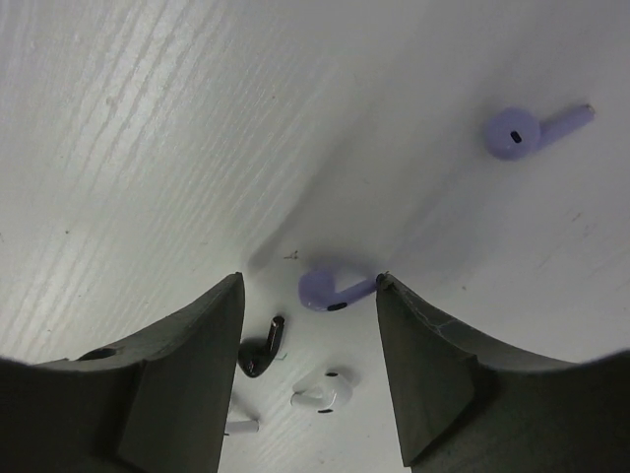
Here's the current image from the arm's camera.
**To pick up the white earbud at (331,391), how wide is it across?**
0.6 inches

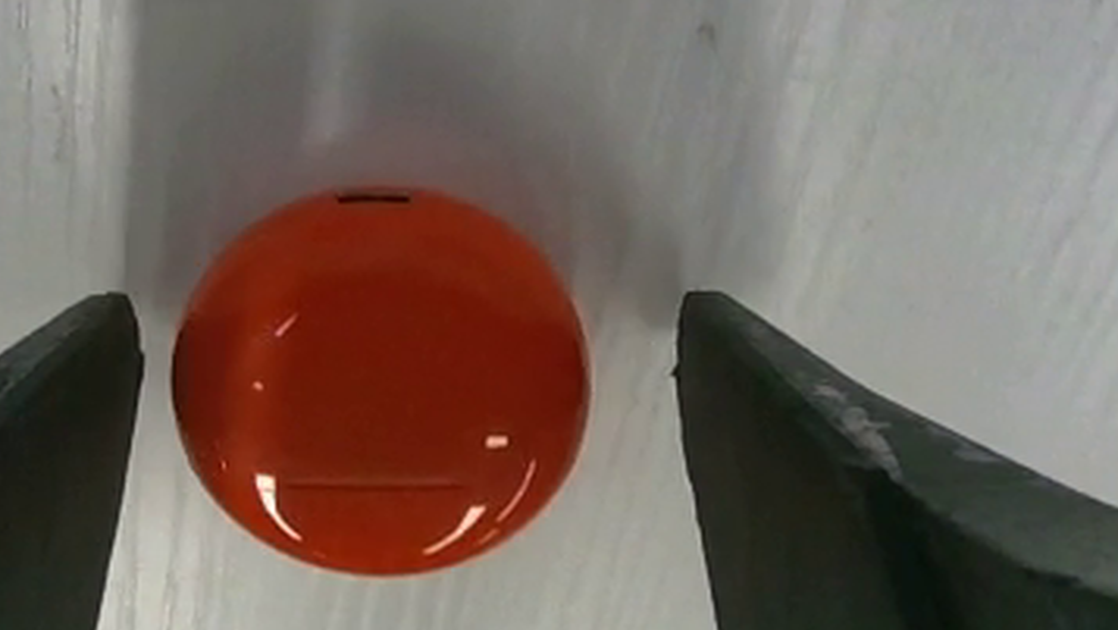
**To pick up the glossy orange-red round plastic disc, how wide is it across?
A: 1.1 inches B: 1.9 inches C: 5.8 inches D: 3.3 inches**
B

